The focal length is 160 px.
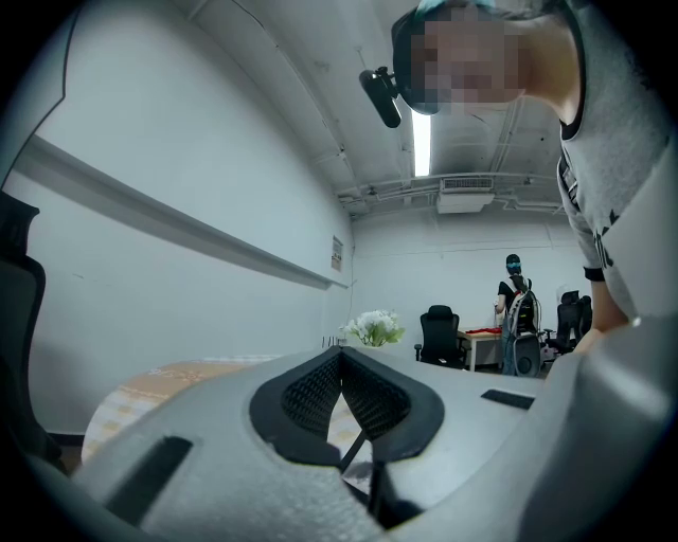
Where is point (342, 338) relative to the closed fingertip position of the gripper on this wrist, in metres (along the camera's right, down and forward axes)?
(0.067, 1.282, 2.791)

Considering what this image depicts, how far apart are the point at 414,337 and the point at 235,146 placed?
11.711ft

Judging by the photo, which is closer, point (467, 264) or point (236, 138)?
point (236, 138)

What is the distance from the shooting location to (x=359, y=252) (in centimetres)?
342.2

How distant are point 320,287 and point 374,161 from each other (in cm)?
226.7

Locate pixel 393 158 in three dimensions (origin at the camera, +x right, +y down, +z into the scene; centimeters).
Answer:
(88.6, -179.4, 219.8)

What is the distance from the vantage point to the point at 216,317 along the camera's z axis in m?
1.025

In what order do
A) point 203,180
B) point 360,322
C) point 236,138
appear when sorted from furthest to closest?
point 236,138 → point 203,180 → point 360,322

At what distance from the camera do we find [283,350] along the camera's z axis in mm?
1656

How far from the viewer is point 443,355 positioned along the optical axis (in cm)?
171.5

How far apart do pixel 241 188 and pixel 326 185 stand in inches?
68.57

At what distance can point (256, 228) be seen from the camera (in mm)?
1262

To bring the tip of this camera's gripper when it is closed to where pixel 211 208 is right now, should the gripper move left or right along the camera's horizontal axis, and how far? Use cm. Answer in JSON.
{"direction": "left", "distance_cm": 88.3}

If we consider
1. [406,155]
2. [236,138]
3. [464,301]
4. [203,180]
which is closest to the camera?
[203,180]

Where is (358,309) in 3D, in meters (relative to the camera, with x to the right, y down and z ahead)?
(0.397, 0.822, 3.113)

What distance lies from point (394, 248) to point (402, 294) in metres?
0.956

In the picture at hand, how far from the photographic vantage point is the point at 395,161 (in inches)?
88.43

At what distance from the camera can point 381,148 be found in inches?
81.17

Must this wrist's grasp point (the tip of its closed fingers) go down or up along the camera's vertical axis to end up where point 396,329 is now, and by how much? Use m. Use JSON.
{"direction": "down", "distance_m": 0.126}

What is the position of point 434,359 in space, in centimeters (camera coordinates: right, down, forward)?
(124.8, 118.1, 171.9)

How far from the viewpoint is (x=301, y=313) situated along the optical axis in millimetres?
2023

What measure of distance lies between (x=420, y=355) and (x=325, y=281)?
1.811 meters

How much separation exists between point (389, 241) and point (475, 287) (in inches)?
74.69

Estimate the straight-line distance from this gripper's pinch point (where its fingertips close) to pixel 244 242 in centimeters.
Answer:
132.6

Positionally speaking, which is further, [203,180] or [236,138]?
[236,138]

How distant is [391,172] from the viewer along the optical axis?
2474 millimetres
